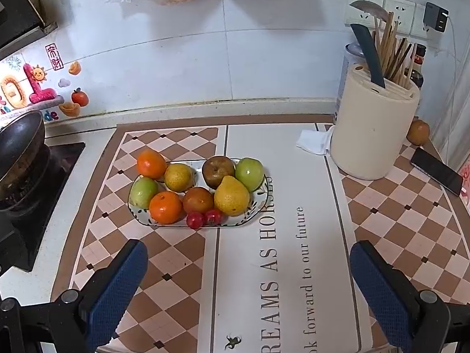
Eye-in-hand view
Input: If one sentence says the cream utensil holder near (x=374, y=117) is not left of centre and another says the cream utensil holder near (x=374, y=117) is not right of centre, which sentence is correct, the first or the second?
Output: the first
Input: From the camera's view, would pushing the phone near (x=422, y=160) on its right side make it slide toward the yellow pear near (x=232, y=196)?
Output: yes
